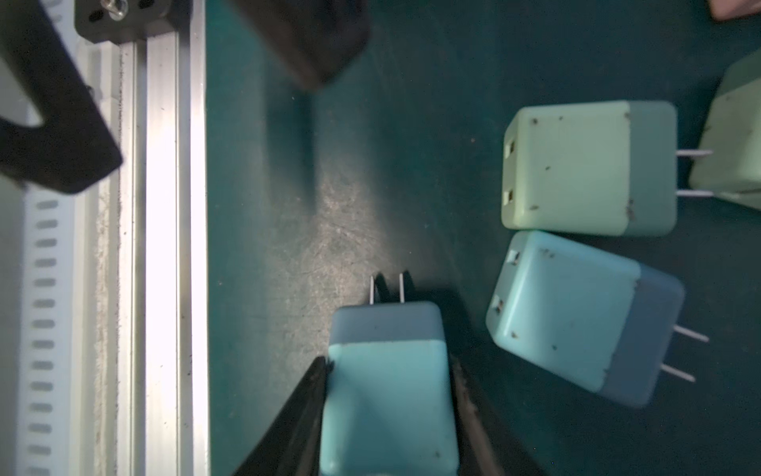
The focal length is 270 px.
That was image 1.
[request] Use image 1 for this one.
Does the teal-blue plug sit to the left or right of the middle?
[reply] right
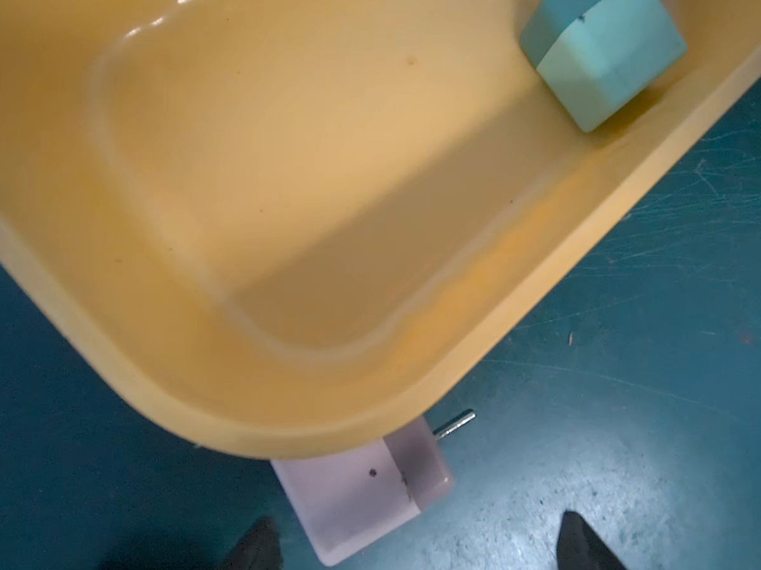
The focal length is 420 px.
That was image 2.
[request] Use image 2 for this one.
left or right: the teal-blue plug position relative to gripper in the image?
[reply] right
